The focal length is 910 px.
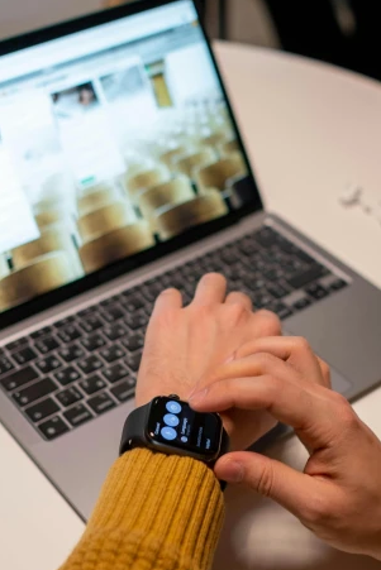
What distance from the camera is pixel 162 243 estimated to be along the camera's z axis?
0.91m

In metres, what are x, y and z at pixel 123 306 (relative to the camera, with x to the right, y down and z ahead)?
(-0.06, 0.02, 0.85)

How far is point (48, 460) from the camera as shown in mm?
724

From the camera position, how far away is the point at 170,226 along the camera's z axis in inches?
36.2

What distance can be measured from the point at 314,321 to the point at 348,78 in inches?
21.0

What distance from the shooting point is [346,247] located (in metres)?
0.95

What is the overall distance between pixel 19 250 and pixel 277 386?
308 mm

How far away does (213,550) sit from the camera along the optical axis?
2.10 ft

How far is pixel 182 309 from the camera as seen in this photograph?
79 cm

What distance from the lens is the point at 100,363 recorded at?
0.79 metres

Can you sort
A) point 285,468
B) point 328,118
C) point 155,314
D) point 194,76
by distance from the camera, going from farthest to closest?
point 328,118 > point 194,76 > point 155,314 > point 285,468

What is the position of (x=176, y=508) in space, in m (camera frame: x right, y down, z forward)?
(-0.01, 0.15, 0.62)

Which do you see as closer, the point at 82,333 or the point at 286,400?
the point at 286,400

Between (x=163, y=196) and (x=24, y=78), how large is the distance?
0.18 metres

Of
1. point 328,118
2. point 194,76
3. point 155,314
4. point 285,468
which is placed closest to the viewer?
point 285,468

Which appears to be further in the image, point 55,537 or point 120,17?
point 120,17

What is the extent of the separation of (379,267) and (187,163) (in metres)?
0.22

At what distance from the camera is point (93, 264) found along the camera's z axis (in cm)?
88

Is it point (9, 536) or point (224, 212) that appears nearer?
point (9, 536)

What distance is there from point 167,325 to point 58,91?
0.86 ft

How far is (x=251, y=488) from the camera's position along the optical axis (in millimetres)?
664

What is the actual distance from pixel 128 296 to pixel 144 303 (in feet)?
0.07

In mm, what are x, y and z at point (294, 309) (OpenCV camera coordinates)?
(98, 22, 853)
